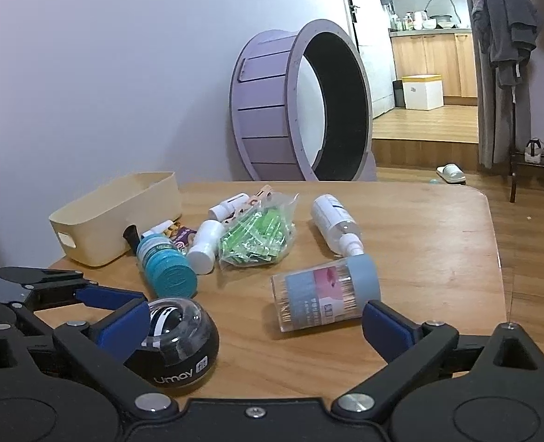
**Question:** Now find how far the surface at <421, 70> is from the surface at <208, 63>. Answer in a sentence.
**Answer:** distance from the surface at <208, 63> to the surface at <421, 70> is roughly 8.7 ft

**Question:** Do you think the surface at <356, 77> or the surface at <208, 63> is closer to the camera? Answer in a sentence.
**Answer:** Between the surface at <208, 63> and the surface at <356, 77>, the nearer to the camera turns out to be the surface at <208, 63>.

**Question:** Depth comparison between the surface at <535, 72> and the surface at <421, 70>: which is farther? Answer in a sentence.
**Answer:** Of the surface at <535, 72> and the surface at <421, 70>, the one with the larger depth is the surface at <421, 70>.

